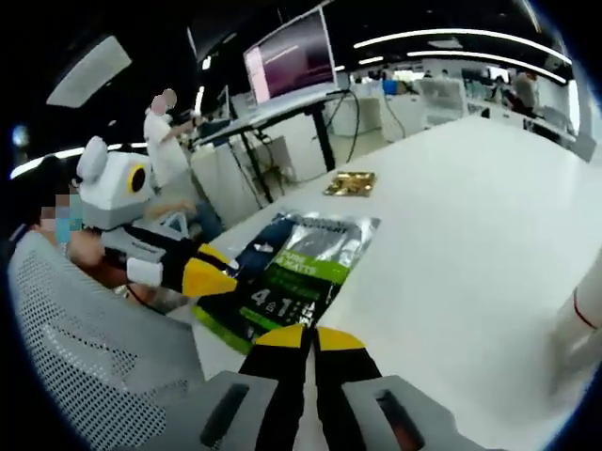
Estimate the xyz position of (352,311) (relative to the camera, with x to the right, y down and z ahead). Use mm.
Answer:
(26, 51, 124)

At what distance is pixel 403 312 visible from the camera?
112 millimetres

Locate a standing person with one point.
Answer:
(165,132)

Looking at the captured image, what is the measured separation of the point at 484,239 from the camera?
0.424 feet

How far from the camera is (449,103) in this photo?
113.9 cm

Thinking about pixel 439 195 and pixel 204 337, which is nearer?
pixel 204 337

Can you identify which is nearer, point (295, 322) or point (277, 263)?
point (295, 322)

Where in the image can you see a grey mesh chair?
(85,338)

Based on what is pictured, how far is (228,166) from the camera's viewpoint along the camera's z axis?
1382mm

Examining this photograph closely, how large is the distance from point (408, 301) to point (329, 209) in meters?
0.139

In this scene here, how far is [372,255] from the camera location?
158 mm

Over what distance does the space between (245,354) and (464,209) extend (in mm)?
239

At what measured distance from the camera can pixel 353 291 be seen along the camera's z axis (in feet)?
0.448

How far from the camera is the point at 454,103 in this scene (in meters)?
1.091

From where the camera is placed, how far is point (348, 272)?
150 mm

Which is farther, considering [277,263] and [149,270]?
[277,263]

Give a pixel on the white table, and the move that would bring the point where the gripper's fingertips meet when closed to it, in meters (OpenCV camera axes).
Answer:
[470,188], offset (0.186, -0.114, 0.060)

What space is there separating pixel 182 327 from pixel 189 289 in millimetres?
57

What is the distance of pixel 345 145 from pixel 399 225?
9.876 feet

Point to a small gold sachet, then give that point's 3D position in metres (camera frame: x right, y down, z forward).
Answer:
(350, 182), at (0.051, -0.071, 0.262)

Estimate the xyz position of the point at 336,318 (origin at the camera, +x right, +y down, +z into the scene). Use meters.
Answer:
(0.015, 0.055, 0.124)

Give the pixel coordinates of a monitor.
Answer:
(287, 61)
